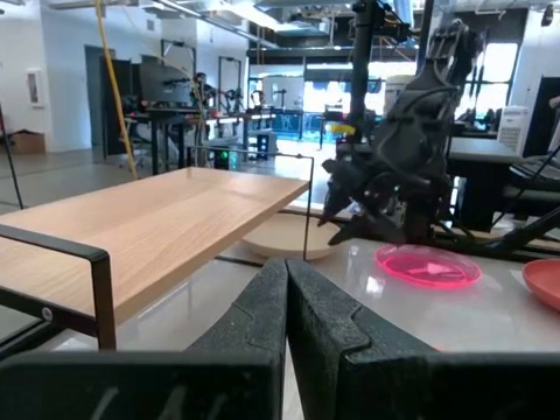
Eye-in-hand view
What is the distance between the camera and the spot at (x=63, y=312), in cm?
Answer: 18.4 cm
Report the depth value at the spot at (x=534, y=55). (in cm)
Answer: 476.6 cm
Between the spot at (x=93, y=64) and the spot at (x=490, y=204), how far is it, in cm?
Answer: 586.1 cm
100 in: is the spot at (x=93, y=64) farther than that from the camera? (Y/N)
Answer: Y
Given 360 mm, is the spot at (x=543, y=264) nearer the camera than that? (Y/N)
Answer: N
